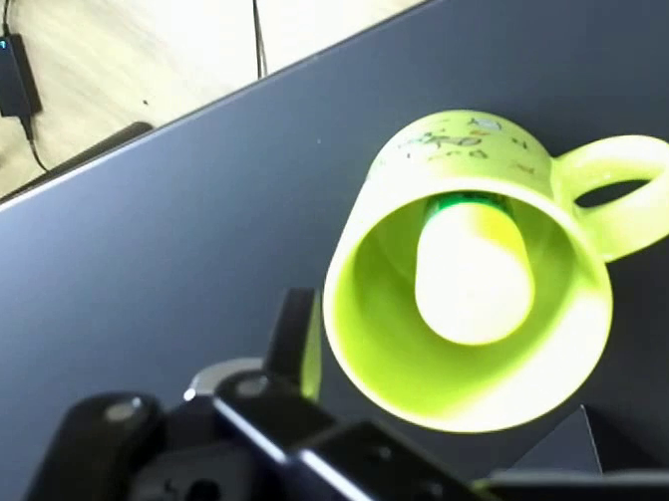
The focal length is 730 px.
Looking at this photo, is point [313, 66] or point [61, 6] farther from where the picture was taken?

point [61, 6]

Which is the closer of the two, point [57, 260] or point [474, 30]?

point [474, 30]

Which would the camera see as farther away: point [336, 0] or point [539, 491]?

point [336, 0]

